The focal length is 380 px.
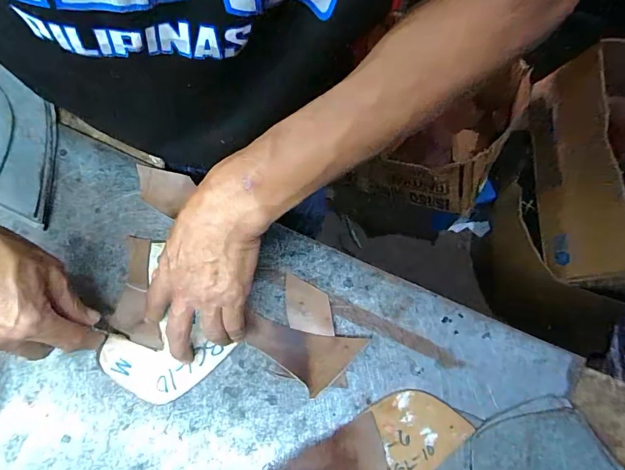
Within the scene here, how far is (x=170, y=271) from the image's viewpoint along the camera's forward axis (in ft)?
0.952

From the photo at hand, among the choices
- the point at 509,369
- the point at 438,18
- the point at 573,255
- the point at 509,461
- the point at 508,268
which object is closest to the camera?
the point at 438,18

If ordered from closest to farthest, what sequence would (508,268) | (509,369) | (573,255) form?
(509,369) → (573,255) → (508,268)

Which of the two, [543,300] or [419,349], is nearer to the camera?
[419,349]

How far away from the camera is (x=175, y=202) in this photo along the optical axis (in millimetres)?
394

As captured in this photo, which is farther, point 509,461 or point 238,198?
point 509,461

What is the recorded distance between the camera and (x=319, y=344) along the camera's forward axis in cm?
35.6

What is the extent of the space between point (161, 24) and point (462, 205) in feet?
3.777

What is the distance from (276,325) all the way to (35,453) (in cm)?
24.0

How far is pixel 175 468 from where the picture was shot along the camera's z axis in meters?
0.313

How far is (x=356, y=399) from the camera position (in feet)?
1.157

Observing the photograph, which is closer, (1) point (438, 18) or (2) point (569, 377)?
(1) point (438, 18)

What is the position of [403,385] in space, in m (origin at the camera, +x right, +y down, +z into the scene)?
(0.083, 0.141, 0.361)

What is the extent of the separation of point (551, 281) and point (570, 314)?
10.9 centimetres

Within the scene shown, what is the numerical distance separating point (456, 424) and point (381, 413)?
0.222ft

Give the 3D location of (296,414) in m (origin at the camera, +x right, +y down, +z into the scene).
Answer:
(-0.016, 0.165, 0.343)

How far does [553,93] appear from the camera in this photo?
131.6 cm

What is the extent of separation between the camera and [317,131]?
0.267 m

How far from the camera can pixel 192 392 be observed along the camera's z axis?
0.336 meters

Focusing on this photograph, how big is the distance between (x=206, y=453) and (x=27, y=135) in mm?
369

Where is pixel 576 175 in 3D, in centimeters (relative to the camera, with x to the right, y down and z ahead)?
(74.1, -16.4, 119.1)

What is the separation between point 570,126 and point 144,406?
1.362 metres

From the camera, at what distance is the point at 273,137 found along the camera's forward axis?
0.264 m
